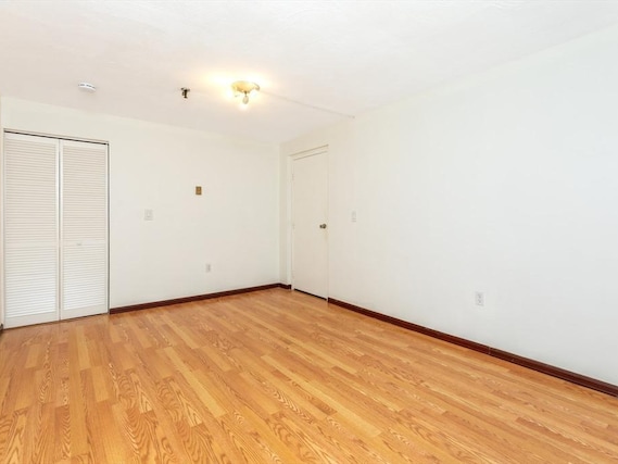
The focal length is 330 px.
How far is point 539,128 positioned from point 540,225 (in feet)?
2.31

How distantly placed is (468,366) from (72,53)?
371cm

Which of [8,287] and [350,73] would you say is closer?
[350,73]

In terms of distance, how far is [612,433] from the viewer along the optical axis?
169cm

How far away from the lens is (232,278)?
187 inches

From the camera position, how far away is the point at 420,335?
3096mm

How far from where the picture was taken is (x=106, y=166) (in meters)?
3.77

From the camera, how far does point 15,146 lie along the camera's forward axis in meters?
3.31

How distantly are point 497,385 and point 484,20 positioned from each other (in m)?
2.33

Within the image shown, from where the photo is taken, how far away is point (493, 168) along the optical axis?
2617 mm

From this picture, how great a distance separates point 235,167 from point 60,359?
9.87ft

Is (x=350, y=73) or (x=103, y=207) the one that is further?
(x=103, y=207)

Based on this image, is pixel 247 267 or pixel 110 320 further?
pixel 247 267

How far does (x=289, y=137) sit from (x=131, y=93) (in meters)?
2.18

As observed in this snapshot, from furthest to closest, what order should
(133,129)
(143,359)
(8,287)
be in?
(133,129), (8,287), (143,359)

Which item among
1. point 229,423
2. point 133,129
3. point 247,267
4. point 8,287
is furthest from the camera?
point 247,267

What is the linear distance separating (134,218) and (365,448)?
3.56 meters

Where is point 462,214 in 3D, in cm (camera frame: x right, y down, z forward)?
(134, -15, 283)

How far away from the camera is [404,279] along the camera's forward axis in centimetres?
331

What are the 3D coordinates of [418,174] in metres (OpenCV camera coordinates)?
(1.07, -0.56, 3.17)

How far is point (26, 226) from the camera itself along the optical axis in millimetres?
3360

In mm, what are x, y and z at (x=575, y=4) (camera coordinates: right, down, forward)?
(1511, -1288, 1828)

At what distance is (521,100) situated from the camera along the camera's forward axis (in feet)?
7.99
